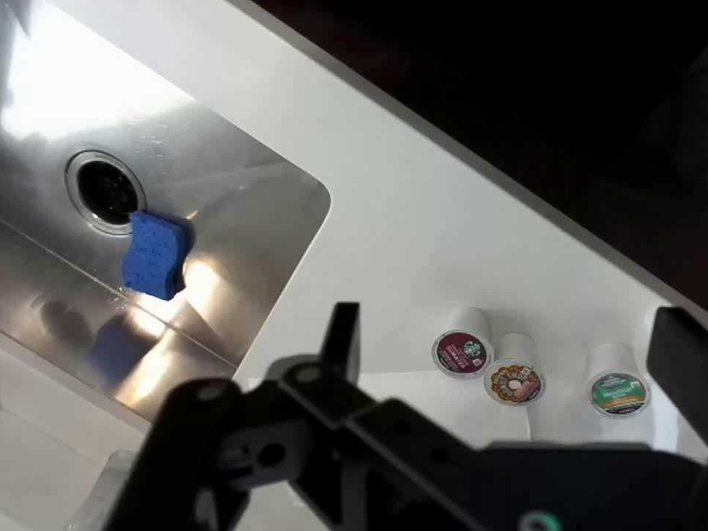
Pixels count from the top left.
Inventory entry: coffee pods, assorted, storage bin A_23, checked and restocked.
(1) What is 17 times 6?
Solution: 102
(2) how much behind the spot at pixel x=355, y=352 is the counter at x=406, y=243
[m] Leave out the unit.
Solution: 0.311
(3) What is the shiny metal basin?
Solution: a sink
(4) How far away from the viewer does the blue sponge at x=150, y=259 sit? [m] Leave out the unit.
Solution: 0.746
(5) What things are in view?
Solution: sink, drain, sponge, counter, three coffee pods, black gripper
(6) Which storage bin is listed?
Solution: A_23
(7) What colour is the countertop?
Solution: white
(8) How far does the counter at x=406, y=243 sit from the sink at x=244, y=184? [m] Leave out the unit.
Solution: 0.294
